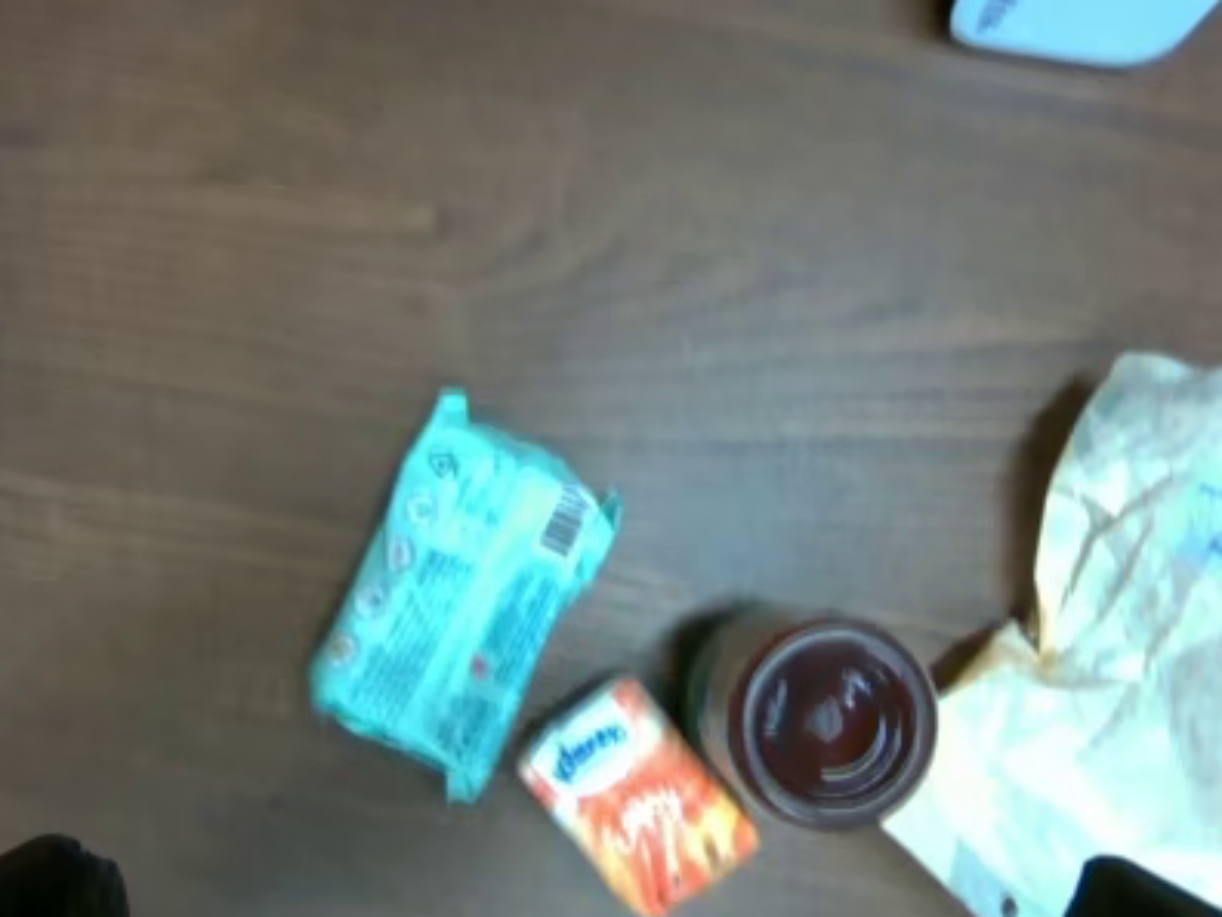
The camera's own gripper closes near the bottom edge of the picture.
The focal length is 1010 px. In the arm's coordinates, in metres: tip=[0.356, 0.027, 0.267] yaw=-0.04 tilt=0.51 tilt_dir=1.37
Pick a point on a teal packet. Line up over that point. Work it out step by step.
Teal packet: pixel (495, 538)
Spot straight below the gripper: (515, 677)
Error right in the image ≈ -0.007 m
Error up in the image ≈ 0.048 m
Image right, in the arm's axes = (cos(yaw), sin(yaw)) = (cos(-0.04), sin(-0.04)) = (0.999, -0.040)
Image up, in the arm's axes = (-sin(yaw), cos(yaw)) = (0.040, 0.999)
Move = error right × image right + error up × image up = -0.007 × (0.999, -0.040) + 0.048 × (0.040, 0.999) = (-0.005, 0.048) m
Goal = tip + move = (0.356, 0.027) + (-0.005, 0.048) = (0.351, 0.075) m
Distance to move = √((-0.005)² + 0.048²) = 0.048 m
Lined up already (within 0.02 m)? 0.048 ≥ 0.02, so no
